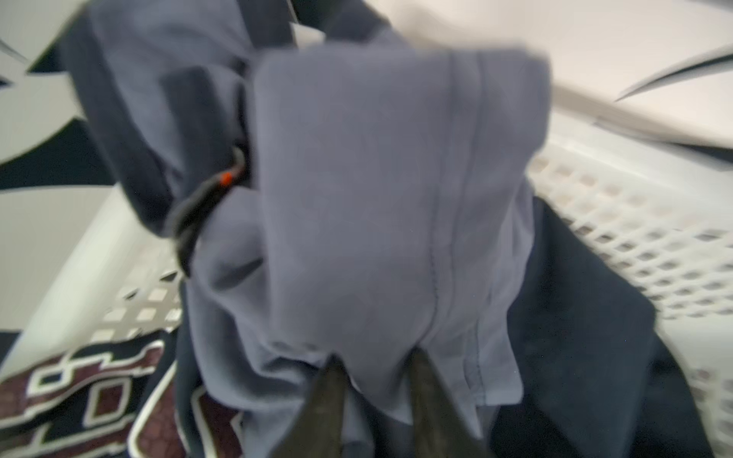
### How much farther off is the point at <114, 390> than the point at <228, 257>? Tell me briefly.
Around 4.4 centimeters, I think.

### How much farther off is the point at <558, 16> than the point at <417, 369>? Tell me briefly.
Around 5.0 centimeters, I think.

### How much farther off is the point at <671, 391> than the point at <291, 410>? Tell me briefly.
Around 3.2 centimeters, I think.

